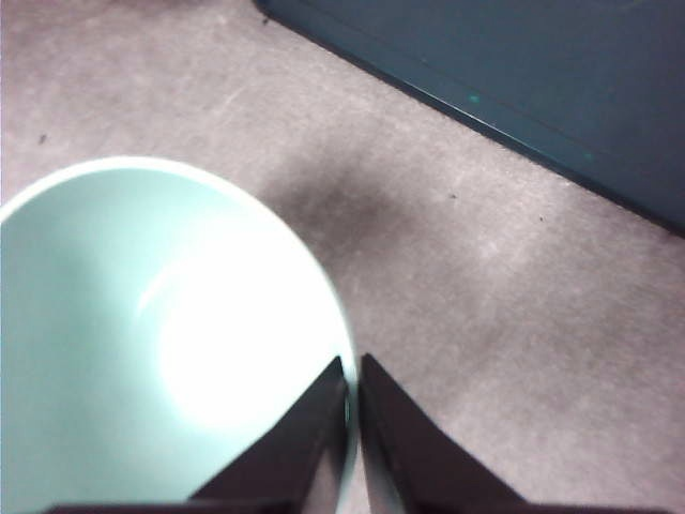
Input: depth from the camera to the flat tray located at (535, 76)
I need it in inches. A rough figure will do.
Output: approximately 8 in
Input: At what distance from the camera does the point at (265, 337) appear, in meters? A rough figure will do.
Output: approximately 0.16 m
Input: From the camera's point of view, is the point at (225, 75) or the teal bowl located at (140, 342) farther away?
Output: the point at (225, 75)
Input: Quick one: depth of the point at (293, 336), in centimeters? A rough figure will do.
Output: approximately 16 cm
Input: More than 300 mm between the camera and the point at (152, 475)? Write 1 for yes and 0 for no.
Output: 0
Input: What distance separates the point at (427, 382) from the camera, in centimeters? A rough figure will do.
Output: approximately 19 cm
